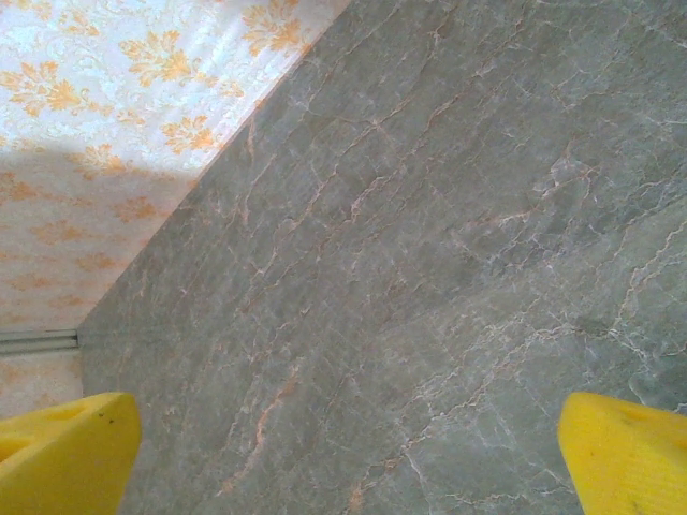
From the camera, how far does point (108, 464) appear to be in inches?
3.25

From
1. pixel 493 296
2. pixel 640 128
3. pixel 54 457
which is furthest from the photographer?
pixel 493 296

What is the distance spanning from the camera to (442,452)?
25.3 centimetres

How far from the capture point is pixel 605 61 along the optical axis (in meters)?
0.208

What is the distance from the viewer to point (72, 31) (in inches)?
11.58

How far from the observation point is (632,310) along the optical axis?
0.194 meters

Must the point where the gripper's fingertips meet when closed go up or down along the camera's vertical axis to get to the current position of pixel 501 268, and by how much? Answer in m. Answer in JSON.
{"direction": "up", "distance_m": 0.027}

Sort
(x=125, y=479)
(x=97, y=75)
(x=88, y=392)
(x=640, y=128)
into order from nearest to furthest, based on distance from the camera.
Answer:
1. (x=125, y=479)
2. (x=640, y=128)
3. (x=97, y=75)
4. (x=88, y=392)

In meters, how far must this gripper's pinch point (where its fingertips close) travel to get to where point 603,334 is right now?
0.164

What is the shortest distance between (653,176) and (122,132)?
411mm

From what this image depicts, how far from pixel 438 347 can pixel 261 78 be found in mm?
282

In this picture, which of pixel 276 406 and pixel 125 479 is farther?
pixel 276 406

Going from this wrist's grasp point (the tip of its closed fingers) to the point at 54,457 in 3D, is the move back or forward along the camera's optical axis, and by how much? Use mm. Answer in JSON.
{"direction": "back", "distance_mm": 26}

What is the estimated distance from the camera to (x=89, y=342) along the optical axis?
2.213 ft

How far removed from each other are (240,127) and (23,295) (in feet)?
1.471

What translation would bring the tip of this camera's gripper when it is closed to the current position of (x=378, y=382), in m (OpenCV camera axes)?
(0.021, 0.053, 0.195)

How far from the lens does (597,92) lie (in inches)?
8.24

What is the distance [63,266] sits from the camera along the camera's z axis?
0.566 metres

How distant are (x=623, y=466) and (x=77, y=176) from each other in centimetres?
48.9

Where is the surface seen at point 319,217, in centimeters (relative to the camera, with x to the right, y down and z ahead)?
(-2.3, -2.9, 33.7)

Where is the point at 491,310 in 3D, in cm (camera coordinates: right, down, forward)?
(8.2, 3.2, 23.9)

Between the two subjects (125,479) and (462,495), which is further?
(462,495)

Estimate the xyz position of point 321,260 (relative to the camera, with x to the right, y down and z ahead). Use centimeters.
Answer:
(-2.1, 0.5, 33.2)

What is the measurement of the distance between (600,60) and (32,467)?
0.863ft

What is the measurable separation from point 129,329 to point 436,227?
485 millimetres

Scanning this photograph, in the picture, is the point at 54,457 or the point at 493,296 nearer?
the point at 54,457

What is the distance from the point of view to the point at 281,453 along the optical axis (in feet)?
1.147
